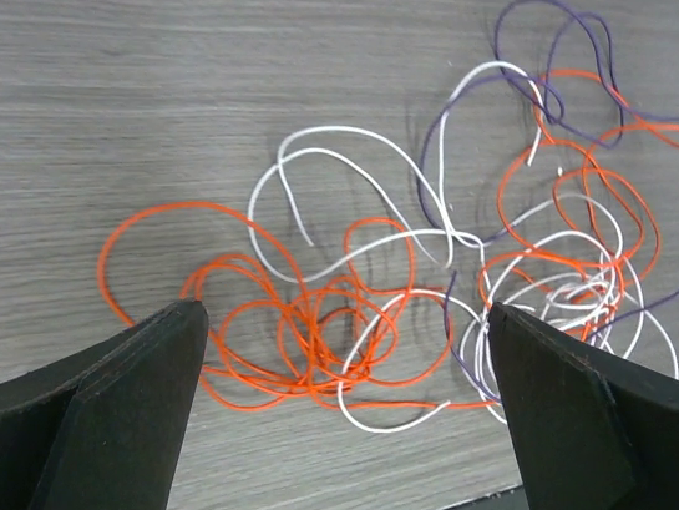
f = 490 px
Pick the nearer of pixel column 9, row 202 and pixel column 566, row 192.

Pixel column 9, row 202 and pixel column 566, row 192 differ in depth, and the closer of them is pixel column 9, row 202.

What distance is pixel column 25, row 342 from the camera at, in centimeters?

The estimated depth of pixel column 25, row 342 from the camera is 20.6 centimeters.

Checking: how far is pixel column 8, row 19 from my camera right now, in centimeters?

The image puts pixel column 8, row 19 at a depth of 19.9 centimeters.

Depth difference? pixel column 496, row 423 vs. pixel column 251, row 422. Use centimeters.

Along the optical axis, pixel column 496, row 423 is offset behind pixel column 251, row 422 by 4.8 centimeters.

